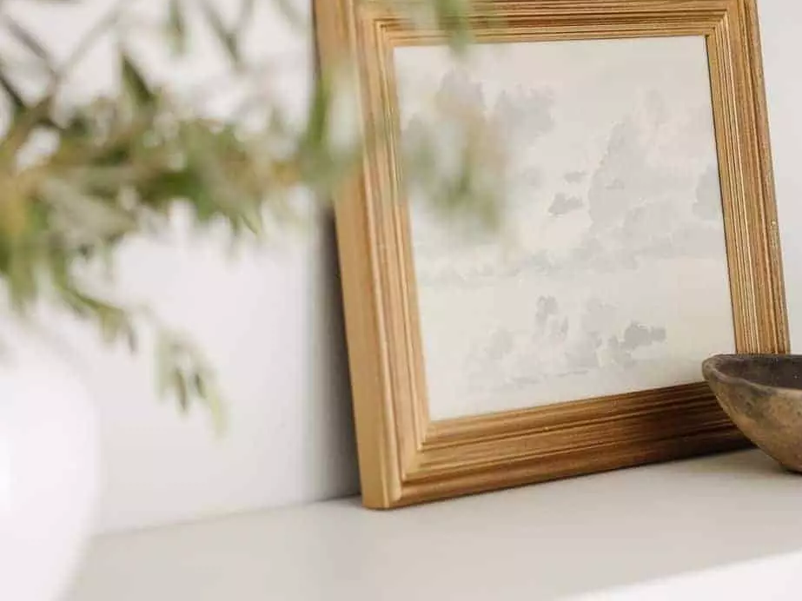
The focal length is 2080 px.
(1) Width across the landscape painting at (x=575, y=226), please. Round it.
Solution: 0.2 m
(2) From where this photo was taken, how far away is the framed artwork at (x=575, y=229)? Round it.
Solution: 1.3 m
